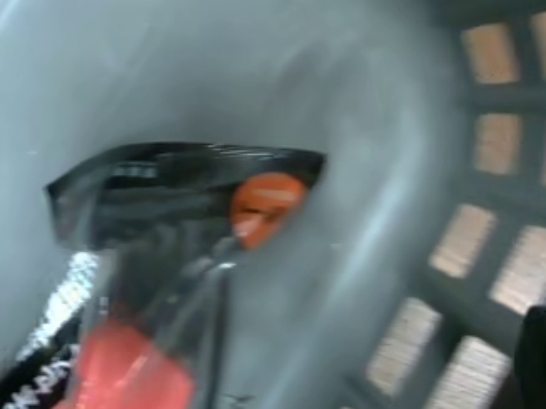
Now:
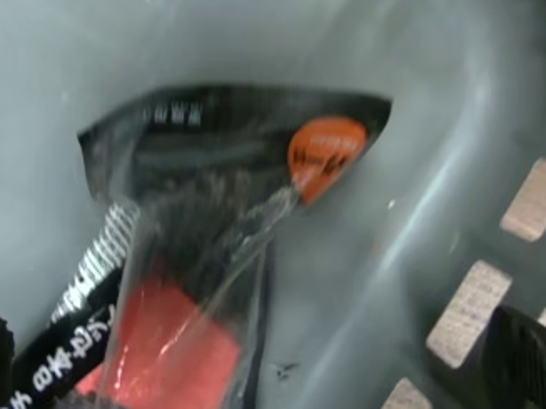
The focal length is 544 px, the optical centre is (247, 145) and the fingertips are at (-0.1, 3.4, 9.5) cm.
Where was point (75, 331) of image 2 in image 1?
[40, 369]
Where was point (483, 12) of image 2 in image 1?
[411, 72]
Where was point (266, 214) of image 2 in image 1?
[213, 260]
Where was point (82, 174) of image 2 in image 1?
[48, 223]
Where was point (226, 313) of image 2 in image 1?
[180, 350]
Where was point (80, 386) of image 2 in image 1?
out of view
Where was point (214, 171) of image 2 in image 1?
[167, 221]
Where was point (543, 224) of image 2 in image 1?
[461, 262]
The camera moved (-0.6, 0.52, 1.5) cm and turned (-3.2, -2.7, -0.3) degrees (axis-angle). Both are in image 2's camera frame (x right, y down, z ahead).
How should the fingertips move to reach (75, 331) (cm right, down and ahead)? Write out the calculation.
In image 1: (40, 369)
Lens distortion: small
Corrected for the turn = (40, 369) rotated by (3.2, 2.7, 0.3) degrees = (72, 330)
Shift in x = 72 - 75 = -3 px, too small to triangulate
Estimated depth: about 12.6 cm
Right of the camera = (x - centre x) * depth / focal length = (75 - 247) * 12.6 / 544 = -4.0 cm
Down from the camera = (y - centre y) * depth / focal length = (331 - 145) * 12.6 / 544 = 4.3 cm
From the fingertips = (right, down, depth) - fingertips = (-4.0, 4.3, 12.6) - (-0.1, 3.4, 9.5) = (-3.9, 0.9, 3.1) cm
If I closed now, would that point be between the fingertips? no
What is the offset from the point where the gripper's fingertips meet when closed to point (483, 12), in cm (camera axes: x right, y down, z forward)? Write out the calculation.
In image 1: (411, 72)
Lens distortion: small
Corrected for the turn = (411, 72) rotated by (3.2, 2.7, 0.3) degrees = (442, 40)
Shift in x = 442 - 483 = -41 px
Pixels from centre = 442 - 247 = 195 px
Depth = (focal length * move right - pixels from centre * move ahead) / shift = (544 * (-0.6) - 195 * 1.5) / (-41) = (-326.4 - 292.5) / (-41) = -618.9 / (-41) = 15.1 cm
Right of the camera = (x - centre x) * depth / focal length = (483 - 247) * 15.1 / 544 = 6.6 cm
Down from the camera = (y - centre y) * depth / focal length = (12 - 145) * 15.1 / 544 = -3.7 cm
From the fingertips = (right, down, depth) - fingertips = (6.6, -3.7, 15.1) - (-0.1, 3.4, 9.5) = (6.7, -7.1, 5.6) cm
If I closed now, would that point be between the fingertips? no
